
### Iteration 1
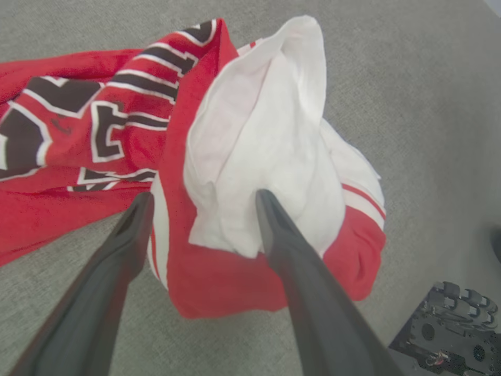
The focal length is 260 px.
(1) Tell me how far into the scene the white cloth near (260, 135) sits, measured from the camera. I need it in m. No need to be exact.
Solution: 0.11 meters.
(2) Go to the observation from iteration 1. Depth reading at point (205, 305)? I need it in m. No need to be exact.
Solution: 0.11 meters.
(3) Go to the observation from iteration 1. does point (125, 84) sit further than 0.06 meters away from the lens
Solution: Yes.

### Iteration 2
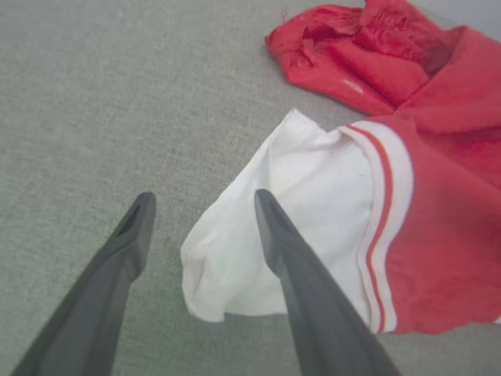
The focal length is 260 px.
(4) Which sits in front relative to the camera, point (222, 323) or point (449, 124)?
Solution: Point (222, 323).
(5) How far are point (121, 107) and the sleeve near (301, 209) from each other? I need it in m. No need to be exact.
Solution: 0.12 meters.
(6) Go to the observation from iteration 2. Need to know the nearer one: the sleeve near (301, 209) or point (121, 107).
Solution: The sleeve near (301, 209).
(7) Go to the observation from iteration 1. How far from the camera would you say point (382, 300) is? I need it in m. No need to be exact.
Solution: 0.19 meters.
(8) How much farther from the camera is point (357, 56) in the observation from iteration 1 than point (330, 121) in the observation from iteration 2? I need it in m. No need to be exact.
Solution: 0.05 meters.
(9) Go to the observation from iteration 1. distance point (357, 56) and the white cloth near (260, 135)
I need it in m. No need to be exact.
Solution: 0.19 meters.
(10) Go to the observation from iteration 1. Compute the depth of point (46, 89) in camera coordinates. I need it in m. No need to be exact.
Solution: 0.10 meters.
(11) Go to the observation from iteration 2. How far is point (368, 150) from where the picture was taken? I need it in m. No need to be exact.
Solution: 0.13 meters.
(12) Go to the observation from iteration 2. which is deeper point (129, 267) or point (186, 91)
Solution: Point (186, 91).
